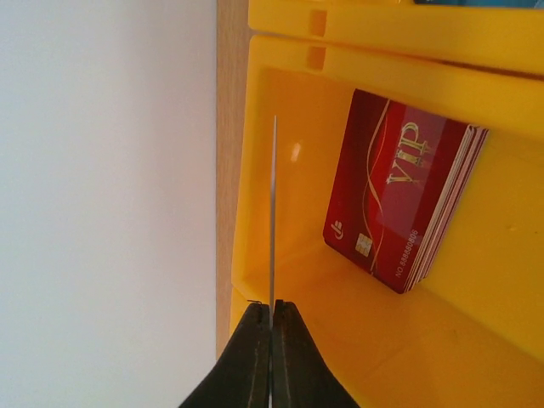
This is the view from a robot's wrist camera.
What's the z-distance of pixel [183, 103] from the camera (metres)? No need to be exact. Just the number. 0.27
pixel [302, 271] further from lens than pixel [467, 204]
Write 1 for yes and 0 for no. 1
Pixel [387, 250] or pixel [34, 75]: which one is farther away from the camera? pixel [34, 75]
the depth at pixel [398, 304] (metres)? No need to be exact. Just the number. 0.16
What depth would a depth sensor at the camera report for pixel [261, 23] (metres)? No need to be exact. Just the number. 0.11
